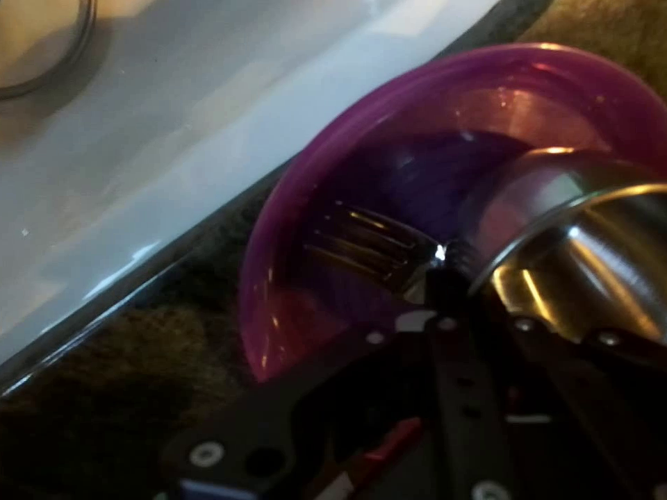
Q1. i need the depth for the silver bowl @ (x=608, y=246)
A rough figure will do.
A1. Approximately 18 cm.

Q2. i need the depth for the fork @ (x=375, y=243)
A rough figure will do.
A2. Approximately 19 cm.

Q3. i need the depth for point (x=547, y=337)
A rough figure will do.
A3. Approximately 12 cm.

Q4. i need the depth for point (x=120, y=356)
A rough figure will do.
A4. Approximately 21 cm.

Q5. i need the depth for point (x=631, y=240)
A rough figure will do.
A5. Approximately 17 cm.

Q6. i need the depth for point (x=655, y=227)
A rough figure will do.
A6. Approximately 17 cm.

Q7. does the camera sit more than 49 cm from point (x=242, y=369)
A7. No

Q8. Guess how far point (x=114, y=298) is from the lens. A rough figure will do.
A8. Somewhere near 20 cm.

